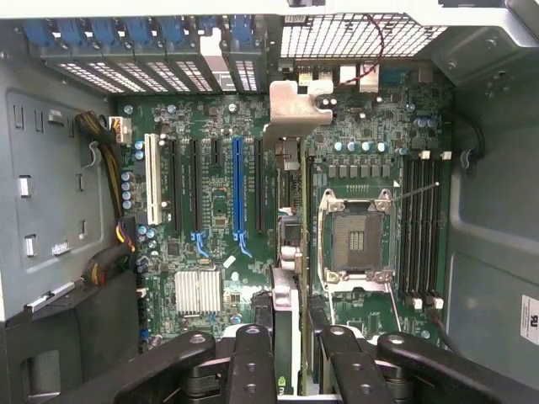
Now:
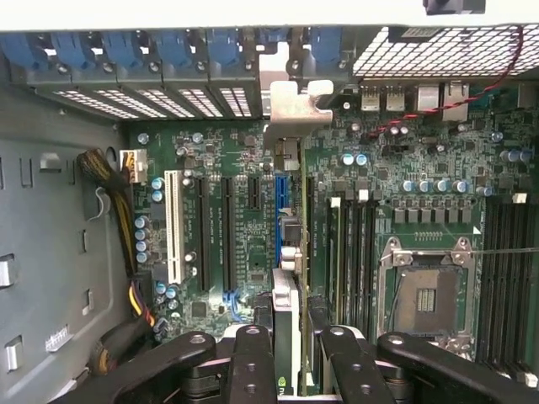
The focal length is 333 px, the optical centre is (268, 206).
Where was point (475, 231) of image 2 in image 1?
[395, 185]
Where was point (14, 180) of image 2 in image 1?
[31, 125]
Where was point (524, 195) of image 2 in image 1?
[428, 152]
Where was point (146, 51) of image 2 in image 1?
[122, 34]
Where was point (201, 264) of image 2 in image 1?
[174, 210]
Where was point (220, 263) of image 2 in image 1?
[190, 210]
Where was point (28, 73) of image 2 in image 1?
[41, 49]
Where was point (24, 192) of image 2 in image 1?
[37, 135]
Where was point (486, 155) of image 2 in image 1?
[402, 122]
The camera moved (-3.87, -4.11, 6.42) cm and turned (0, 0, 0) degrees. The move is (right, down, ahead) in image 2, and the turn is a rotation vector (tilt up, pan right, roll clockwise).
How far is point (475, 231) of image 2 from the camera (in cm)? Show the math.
Same point in image 1: (395, 185)
Lens distortion: small
Without the rotation = (395, 185) rotated by (0, 0, 0) degrees = (395, 185)
Parallax in x = 395 - 475 = -80 px
Pixels from centre = 395 - 268 = 127 px
Depth = (focal length · move right - pixels from centre · move ahead) / parallax = (333 · (-3.87) - 127 · 6.42) / (-80) = (-1288.71 - 815.34) / (-80) = -2104.05 / (-80) = 26.3 cm
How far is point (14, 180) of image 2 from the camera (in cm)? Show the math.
Same point in image 1: (31, 125)
Lens distortion: small
Without the rotation = (31, 125) rotated by (0, 0, 0) degrees = (31, 125)
Parallax in y = 125 - 180 = -55 px
Pixels from centre = 125 - 206 = -81 px
Depth = (focal length · move down - pixels from centre · move ahead) / parallax = (333 · (-4.11) - (-81) · 6.42) / (-55) = (-1368.63 - (-520.02)) / (-55) = -848.61 / (-55) = 15.4 cm
